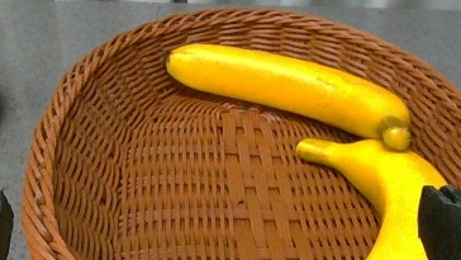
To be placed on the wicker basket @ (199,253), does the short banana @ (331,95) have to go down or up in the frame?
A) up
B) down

B

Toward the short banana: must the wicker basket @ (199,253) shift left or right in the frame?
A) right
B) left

A

